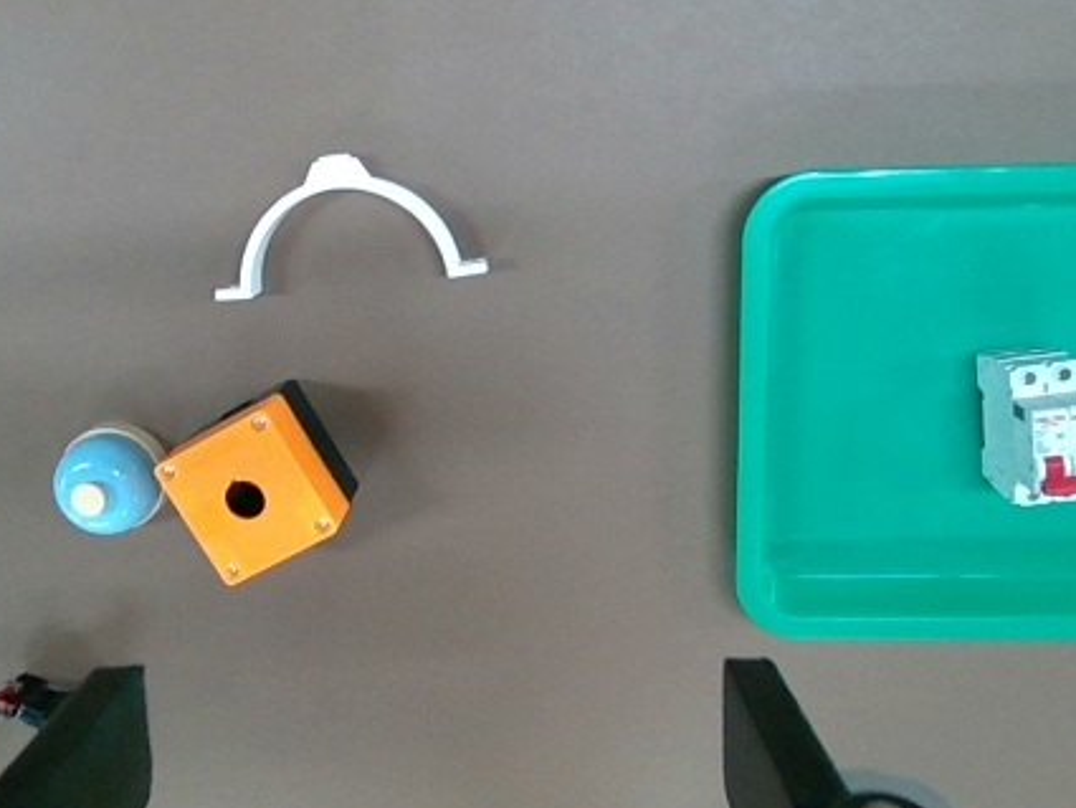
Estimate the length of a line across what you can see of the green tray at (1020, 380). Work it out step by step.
True size: about 26.3 cm
Edge pixels: (1020, 168), (1020, 637)
Apparent size = 637 - 168 = 469 px
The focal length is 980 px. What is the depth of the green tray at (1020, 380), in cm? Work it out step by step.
Depth = focal length * true size / apparent size = 980 * 26.3 / 469 = 55.0 cm
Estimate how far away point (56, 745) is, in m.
0.124
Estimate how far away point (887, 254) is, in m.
0.531
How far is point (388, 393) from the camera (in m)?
0.565
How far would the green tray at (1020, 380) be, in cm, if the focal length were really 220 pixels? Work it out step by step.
Depth = focal length * true size / apparent size = 220 * 26.3 / 469 = 12.3 cm
